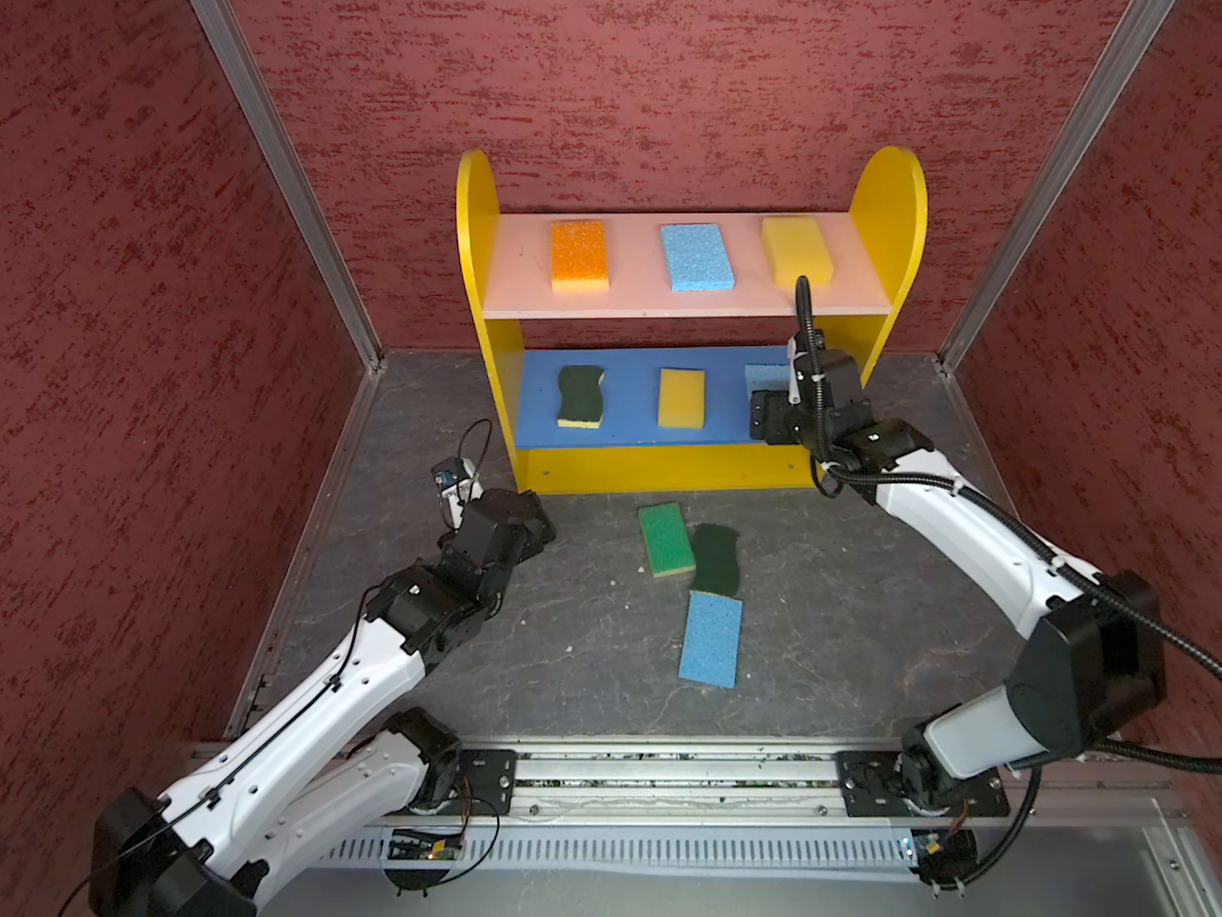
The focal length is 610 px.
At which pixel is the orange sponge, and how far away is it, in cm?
(580, 258), 74.6 cm
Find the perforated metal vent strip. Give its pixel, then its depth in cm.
(892, 848), 71.9 cm
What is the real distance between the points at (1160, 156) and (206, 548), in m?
1.34
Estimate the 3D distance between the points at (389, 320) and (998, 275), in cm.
115.6
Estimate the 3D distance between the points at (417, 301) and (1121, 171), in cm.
116.0
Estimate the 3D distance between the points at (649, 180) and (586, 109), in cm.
14.8
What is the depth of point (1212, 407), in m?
0.70
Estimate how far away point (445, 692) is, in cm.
83.7
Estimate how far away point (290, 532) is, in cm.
100.7
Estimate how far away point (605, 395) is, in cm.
98.2
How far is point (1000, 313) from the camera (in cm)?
111.3
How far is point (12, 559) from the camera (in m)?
0.55
